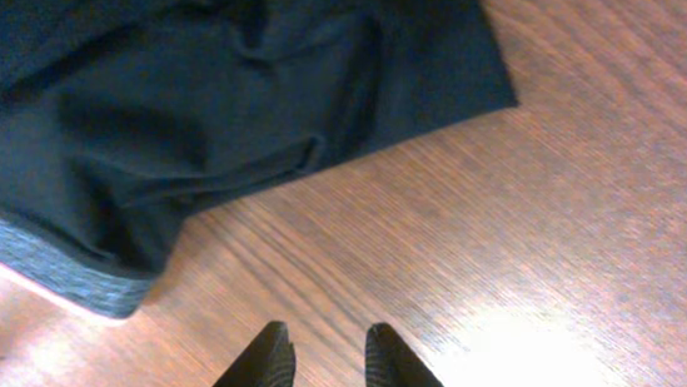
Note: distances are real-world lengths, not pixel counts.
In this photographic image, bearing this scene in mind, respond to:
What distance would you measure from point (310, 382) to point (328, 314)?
0.04 meters

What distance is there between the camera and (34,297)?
261 millimetres

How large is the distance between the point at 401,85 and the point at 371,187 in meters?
0.05

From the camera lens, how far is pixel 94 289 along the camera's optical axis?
8.22 inches

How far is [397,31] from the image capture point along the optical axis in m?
0.17

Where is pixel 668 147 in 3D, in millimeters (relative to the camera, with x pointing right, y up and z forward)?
(118, 17, 152)

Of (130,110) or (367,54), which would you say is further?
(130,110)

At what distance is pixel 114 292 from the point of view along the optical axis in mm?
209

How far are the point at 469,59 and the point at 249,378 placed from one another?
0.14 meters

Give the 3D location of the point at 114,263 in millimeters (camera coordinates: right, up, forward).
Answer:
(-116, -36, 200)

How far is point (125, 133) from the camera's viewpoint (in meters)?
0.19

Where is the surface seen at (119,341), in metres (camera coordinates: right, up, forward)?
(-0.141, -0.093, 0.248)

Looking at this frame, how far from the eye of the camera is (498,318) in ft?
0.60

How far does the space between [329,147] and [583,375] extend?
5.82 inches

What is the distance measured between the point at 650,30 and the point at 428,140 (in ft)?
0.28

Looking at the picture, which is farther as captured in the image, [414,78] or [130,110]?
[130,110]

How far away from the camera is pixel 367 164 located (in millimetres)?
182

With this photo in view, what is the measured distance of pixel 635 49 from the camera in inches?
5.82

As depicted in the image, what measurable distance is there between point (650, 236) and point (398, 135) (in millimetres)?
104

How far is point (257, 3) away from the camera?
0.17 m
